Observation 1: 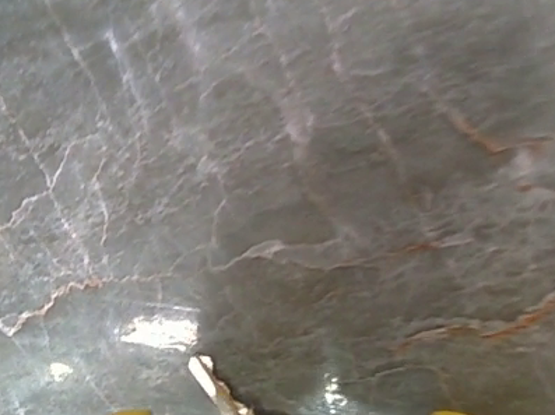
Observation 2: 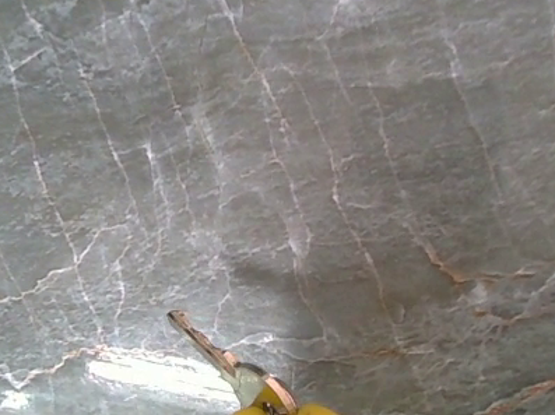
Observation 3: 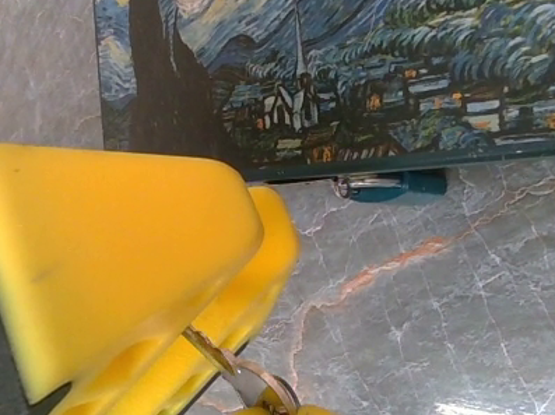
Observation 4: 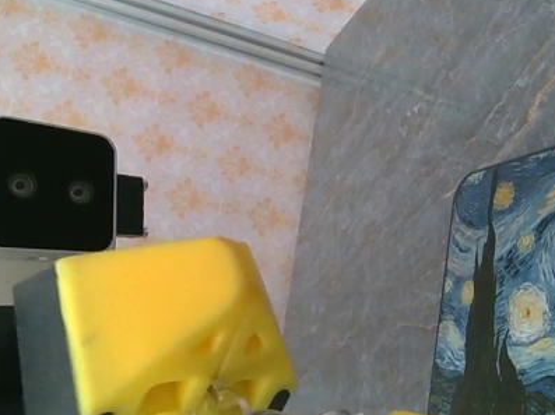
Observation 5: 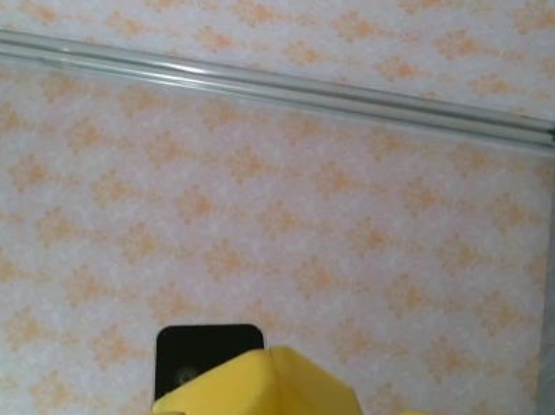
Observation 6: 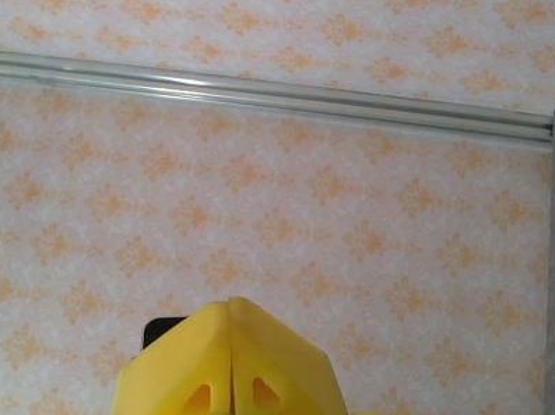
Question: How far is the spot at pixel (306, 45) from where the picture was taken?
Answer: Approx. 69.3cm

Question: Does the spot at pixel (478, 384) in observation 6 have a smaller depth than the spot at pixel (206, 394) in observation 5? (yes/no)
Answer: No

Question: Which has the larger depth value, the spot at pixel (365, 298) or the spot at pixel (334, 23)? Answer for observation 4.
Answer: The spot at pixel (334, 23)

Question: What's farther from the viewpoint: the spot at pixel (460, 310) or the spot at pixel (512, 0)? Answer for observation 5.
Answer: The spot at pixel (460, 310)

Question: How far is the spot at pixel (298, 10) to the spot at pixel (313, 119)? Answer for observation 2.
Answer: Approx. 2.0cm

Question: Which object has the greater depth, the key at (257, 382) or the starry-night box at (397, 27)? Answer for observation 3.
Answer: The starry-night box

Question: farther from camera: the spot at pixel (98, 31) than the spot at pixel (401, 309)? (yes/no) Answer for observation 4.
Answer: Yes

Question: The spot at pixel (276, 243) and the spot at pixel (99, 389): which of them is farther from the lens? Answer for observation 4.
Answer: The spot at pixel (276, 243)

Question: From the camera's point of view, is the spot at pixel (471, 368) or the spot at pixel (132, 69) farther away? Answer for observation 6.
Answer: The spot at pixel (132, 69)

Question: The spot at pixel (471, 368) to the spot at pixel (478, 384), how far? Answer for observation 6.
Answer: Approx. 2.2cm

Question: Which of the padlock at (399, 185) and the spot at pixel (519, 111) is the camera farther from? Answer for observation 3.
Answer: The padlock at (399, 185)

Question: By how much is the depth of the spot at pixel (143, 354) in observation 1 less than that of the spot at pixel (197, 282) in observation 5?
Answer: 62.7cm

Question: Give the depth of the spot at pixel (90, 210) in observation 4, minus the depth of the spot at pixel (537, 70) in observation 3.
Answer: 8.7cm

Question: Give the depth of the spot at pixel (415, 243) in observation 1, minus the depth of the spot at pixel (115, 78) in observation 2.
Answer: -2.5cm

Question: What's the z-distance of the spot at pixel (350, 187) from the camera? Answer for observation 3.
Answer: Approx. 16.7cm

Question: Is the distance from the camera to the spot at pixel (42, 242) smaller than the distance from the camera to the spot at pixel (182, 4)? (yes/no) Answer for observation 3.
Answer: Yes

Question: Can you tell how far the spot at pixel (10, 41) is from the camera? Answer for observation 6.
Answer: Approx. 80.3cm

